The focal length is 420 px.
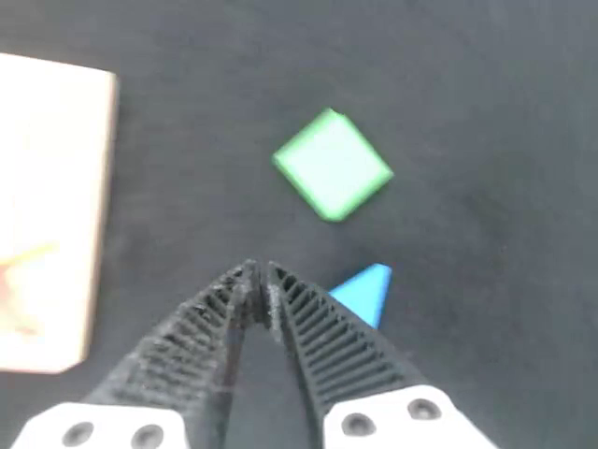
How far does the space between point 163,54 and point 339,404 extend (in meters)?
0.167

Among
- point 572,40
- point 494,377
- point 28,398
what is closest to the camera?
point 28,398

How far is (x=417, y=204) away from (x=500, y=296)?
5.8 cm

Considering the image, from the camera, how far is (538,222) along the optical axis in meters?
0.209

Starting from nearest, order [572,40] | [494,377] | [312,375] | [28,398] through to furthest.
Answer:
[312,375] → [28,398] → [494,377] → [572,40]

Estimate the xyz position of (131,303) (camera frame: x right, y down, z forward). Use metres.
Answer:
(-0.065, 0.034, 0.171)

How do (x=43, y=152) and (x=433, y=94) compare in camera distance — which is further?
(x=433, y=94)

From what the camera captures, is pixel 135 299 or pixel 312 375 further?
pixel 135 299

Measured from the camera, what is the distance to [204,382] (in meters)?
0.084

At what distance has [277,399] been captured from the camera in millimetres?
175

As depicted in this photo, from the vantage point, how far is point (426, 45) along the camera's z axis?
0.213 meters

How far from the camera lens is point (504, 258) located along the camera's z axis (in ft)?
0.664

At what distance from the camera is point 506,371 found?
194 millimetres

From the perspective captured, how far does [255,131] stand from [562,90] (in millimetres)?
164

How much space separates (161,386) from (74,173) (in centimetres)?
11.6

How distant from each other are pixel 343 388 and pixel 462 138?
0.161 meters

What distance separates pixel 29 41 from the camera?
0.587ft

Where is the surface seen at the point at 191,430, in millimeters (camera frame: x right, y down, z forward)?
(-18, 38, 75)

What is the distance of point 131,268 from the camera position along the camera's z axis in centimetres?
17.3

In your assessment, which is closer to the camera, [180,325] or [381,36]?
[180,325]

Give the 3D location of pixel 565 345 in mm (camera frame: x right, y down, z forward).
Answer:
(129, 60, 202)

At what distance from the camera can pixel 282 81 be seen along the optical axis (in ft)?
0.643

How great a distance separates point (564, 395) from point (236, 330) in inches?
6.94
